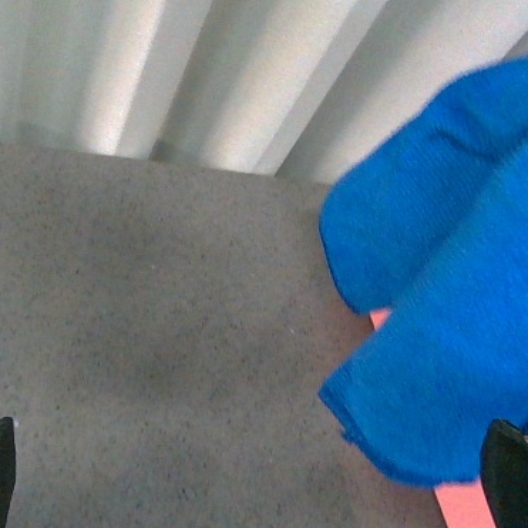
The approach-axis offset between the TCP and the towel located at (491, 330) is 9.5 cm.
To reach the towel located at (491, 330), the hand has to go right.
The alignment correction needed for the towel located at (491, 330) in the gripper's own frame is 9.8 cm right and 3.3 cm down.
